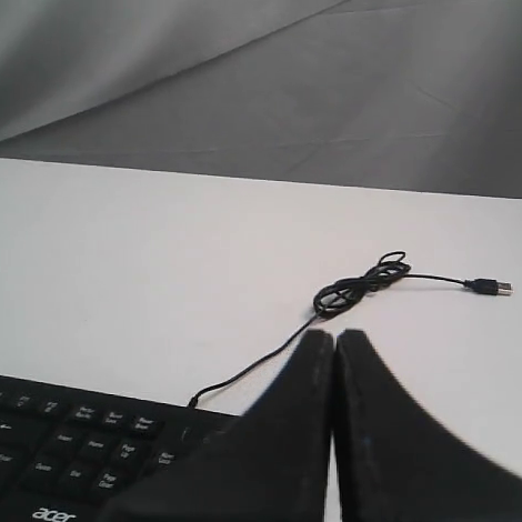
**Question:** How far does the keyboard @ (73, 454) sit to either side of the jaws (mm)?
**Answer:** Looks like 125 millimetres to the left.

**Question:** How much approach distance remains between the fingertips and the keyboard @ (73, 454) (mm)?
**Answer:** I'd say 121 millimetres.

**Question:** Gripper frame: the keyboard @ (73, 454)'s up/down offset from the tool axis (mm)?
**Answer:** I'd say 119 millimetres down.

